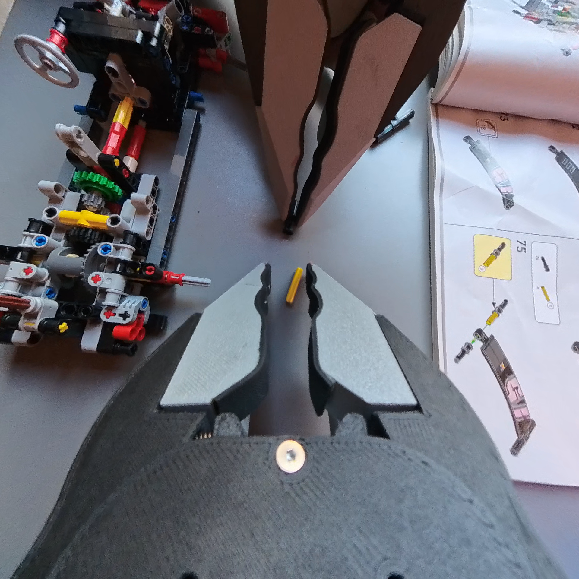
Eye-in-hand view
How far away does the small yellow axle located at (294, 285) sit from the point where this was shot? (in m) Roughly is fine. Reply in plain English.
=> The z-distance from the camera to the small yellow axle located at (294, 285) is 0.15 m.
distance from camera to the open instruction booklet located at (501, 219)? (in m) Roughly is fine. Reply in plain English.
=> Along the camera's viewing axis, the open instruction booklet located at (501, 219) is 0.17 m out.
How far is the grey table located at (225, 175) from where the picture was taken? (in m) Roughly is fine. Reply in plain English.
=> From the viewpoint of this photo, the grey table located at (225, 175) is 0.17 m away.
Find the distance between the spot at (200, 240) and the short black pin located at (290, 219). (in m) Roughly is fine. Reply in plain English.
=> The vector from the spot at (200, 240) to the short black pin located at (290, 219) has a length of 0.06 m.
